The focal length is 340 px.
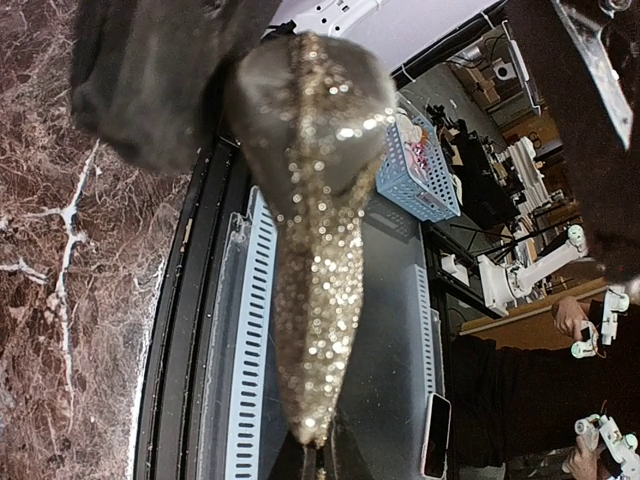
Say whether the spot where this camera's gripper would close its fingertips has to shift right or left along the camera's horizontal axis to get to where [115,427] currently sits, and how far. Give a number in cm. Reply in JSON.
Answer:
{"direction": "left", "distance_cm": 16.7}

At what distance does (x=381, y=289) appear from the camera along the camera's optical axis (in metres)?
0.55

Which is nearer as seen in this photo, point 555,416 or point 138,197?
point 138,197

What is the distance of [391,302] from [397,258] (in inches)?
3.83

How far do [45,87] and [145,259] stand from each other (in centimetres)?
23.2

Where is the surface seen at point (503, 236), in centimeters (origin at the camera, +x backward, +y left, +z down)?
(-359.0, -224.6, -5.4)

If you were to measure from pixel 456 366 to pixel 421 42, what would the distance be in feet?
2.59

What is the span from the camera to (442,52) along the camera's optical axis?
0.57 metres

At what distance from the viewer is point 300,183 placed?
7.7cm

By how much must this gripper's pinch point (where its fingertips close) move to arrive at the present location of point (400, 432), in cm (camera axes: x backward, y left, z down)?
(-36.9, -13.5, 24.1)

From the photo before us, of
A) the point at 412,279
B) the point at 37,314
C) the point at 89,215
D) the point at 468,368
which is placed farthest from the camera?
the point at 468,368

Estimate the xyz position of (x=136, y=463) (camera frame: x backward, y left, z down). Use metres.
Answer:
(-0.224, 0.150, 0.190)

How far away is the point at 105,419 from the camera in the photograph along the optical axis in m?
0.22

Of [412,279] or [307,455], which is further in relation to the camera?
[412,279]

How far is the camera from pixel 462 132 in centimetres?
351.5

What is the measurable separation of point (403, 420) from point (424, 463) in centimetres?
10.1

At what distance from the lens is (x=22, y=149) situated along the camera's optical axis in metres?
0.24

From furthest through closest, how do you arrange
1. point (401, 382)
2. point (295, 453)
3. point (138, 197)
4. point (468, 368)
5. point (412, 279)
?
point (468, 368) > point (412, 279) > point (401, 382) > point (138, 197) > point (295, 453)

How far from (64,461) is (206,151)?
1.210 feet

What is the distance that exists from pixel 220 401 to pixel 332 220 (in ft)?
0.94

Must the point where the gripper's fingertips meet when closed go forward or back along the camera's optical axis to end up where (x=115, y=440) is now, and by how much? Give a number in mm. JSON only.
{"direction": "forward", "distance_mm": 129}

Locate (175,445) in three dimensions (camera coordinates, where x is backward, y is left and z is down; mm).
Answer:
(-255, 122, 184)

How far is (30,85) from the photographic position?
25.9 cm

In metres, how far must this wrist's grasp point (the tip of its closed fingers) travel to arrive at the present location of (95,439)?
0.24

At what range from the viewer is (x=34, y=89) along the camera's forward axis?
263mm

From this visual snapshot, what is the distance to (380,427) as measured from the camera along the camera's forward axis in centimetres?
43.9

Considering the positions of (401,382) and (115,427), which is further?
(401,382)
